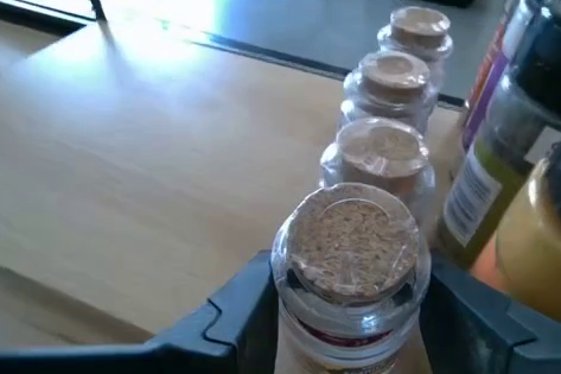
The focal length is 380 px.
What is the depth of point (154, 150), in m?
0.21
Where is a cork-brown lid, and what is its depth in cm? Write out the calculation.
Location: (395, 74)
Edges: (362, 76), (428, 76)
Span in pixels = 428 - 362 = 66 px
Actual span ≈ 2.7 cm
Distance = focal length · actual span / span in pixels = 380 · 2.7 / 66 = 15.5 cm
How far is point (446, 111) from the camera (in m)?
0.24
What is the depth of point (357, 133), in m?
0.13
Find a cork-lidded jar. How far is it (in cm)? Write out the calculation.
Location: (377, 154)
Edges: (334, 142), (434, 184)
Span in pixels = √((434 - 334)² + (184 - 142)²) = 108 px
Actual span ≈ 3.5 cm
Distance = focal length · actual span / span in pixels = 380 · 3.5 / 108 = 12.3 cm
